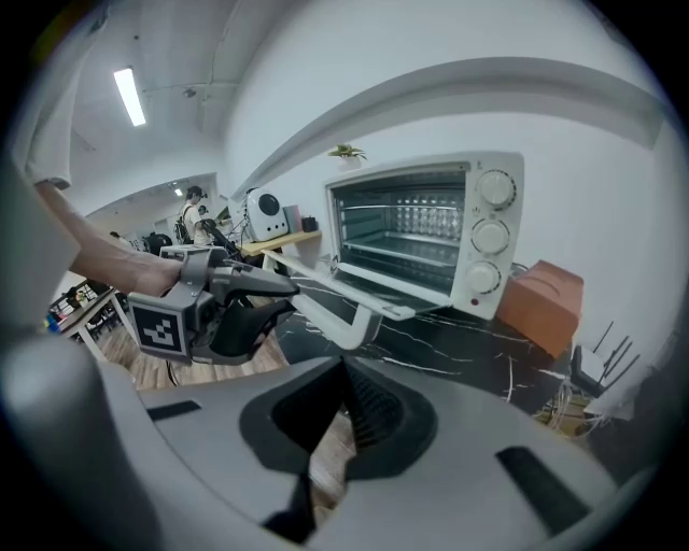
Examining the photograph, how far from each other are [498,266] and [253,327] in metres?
0.340

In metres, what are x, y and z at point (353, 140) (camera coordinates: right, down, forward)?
(0.036, -0.839, 0.827)

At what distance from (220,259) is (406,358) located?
28.1cm

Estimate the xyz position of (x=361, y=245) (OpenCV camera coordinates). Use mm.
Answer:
(34, -78, 407)

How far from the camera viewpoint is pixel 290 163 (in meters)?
1.315

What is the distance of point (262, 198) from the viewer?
42.94 inches

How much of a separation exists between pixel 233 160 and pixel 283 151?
1.803 m

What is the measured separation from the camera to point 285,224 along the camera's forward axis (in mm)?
1294

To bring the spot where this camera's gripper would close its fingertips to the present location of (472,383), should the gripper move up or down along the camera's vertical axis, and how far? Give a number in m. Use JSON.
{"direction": "down", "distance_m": 0.083}

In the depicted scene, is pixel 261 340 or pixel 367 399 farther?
pixel 261 340

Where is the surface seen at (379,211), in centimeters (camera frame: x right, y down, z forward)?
(11.0, -22.6, 53.5)

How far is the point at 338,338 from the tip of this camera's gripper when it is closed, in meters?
0.029

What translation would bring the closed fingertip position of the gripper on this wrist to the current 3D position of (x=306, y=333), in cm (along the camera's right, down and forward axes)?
(-6.7, 4.8, 17.1)

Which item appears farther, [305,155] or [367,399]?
[305,155]

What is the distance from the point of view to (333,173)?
1039 millimetres

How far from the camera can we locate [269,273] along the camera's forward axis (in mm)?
188

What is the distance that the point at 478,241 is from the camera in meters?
0.186

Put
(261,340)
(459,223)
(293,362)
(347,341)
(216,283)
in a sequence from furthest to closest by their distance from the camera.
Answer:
1. (459,223)
2. (293,362)
3. (261,340)
4. (216,283)
5. (347,341)

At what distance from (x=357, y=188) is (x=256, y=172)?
6.716 ft

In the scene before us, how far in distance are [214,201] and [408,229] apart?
4.953m

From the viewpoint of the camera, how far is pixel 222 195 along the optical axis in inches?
110.85

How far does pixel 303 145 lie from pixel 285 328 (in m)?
1.482

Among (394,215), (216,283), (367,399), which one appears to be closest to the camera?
(367,399)

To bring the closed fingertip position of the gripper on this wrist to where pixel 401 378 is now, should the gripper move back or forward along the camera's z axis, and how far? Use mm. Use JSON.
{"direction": "back", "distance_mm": 29}

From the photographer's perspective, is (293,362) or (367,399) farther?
(293,362)

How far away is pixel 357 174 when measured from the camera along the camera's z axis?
304mm

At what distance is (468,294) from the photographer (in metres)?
0.230
